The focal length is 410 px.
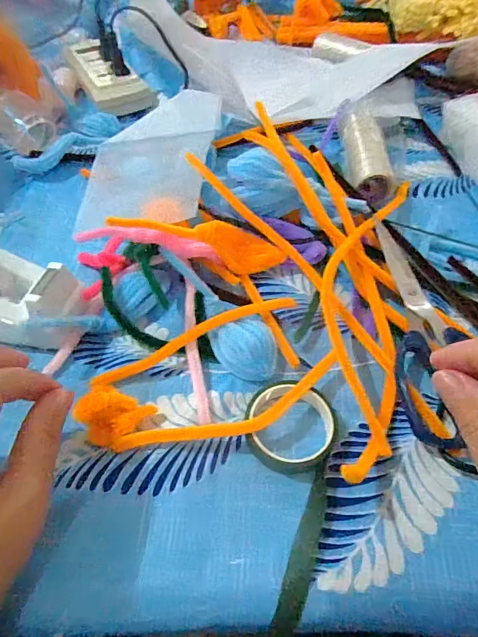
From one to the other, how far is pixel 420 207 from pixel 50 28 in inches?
23.37

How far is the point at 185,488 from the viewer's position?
0.743 ft

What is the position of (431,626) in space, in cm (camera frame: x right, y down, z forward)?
(9.0, 14.4, 19.2)

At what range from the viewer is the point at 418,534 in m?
0.211

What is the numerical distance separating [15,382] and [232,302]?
0.534ft

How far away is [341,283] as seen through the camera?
32.3 cm

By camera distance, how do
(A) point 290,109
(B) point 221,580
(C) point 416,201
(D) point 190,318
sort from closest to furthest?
(B) point 221,580
(D) point 190,318
(C) point 416,201
(A) point 290,109

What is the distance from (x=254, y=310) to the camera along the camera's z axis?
0.296 meters

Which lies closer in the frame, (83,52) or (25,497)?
(25,497)

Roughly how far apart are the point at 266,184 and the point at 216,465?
0.698ft

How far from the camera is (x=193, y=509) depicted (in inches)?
8.67

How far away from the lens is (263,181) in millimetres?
324

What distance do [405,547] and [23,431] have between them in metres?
0.195

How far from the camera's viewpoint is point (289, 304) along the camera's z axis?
0.990 ft

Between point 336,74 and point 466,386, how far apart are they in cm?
44.8

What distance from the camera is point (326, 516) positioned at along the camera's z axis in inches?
8.53

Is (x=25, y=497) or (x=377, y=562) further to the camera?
(x=377, y=562)

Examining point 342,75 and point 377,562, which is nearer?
point 377,562

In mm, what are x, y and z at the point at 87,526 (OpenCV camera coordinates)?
(-78, 108, 213)

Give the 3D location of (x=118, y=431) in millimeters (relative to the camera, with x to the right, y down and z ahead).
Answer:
(-69, 65, 237)

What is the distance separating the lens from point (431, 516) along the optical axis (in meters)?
0.217

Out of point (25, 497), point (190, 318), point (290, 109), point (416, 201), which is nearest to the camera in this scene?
point (25, 497)

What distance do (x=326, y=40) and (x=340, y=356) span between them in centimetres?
48.3
